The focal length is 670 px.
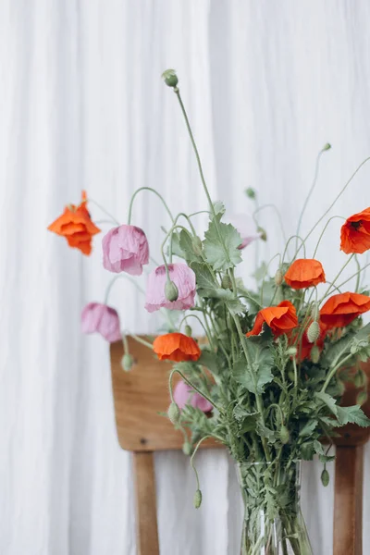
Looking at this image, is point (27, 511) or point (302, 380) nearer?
point (302, 380)

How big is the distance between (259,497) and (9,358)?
1.57 ft

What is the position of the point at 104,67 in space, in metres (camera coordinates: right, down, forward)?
(-0.14, -0.35, 1.13)

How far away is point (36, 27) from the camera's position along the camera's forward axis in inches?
44.1

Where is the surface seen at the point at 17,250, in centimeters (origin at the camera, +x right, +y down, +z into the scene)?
(-27, -4, 108)

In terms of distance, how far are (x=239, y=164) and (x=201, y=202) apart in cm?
9

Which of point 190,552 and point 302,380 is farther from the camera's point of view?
point 190,552

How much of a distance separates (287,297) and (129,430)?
0.34 m

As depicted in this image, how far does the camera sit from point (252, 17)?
3.65ft

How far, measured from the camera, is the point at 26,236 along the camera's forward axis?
1.09 m

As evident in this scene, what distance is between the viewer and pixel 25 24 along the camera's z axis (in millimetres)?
1118

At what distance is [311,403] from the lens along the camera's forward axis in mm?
786

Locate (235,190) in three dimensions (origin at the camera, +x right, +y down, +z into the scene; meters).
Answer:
(0.08, -0.15, 1.12)

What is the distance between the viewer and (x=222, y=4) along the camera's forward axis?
113 centimetres

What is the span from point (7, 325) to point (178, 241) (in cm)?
40

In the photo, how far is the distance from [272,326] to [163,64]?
23.6 inches

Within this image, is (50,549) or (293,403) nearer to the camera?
(293,403)

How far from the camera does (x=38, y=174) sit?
110 centimetres

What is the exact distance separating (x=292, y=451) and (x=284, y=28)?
70 cm

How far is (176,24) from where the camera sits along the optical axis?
1131 mm

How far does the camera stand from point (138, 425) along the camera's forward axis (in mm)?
1023
